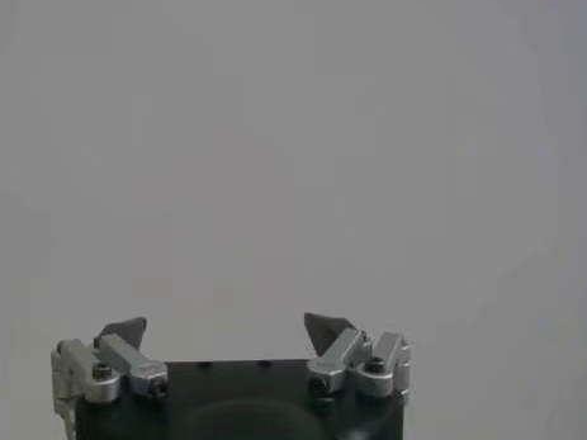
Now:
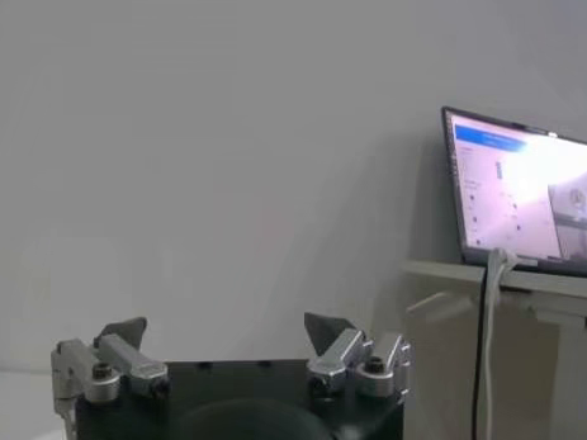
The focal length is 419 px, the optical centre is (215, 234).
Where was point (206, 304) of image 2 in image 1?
out of view
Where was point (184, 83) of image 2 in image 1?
[370, 239]
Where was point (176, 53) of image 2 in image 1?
[360, 204]
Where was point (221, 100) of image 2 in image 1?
[420, 260]
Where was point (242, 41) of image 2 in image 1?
[447, 183]
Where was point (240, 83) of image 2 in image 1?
[446, 236]
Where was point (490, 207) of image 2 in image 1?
out of view
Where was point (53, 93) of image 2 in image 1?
[213, 257]
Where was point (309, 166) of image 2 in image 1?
[563, 352]
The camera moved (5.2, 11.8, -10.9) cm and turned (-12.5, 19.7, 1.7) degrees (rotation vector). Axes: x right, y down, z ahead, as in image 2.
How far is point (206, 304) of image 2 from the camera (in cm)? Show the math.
Same point in image 1: out of view, so can't triangulate
Depth by eye ≈ 64.4 cm
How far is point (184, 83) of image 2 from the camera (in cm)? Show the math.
Same point in image 1: (370, 239)
Lens distortion: small
Corrected for the turn = (370, 239) rotated by (12.5, -19.7, -1.7) degrees = (219, 146)
Disparity in y = 146 - 83 = 63 px
Pixels from centre = 146 - 234 = -88 px
Depth = (focal length · move down - pixels from centre · move ahead) / disparity = (419 · 11.8 - (-88) · (-10.9)) / 63 = (4944.2 - 959.2) / 63 = 3985 / 63 = 63.3 cm
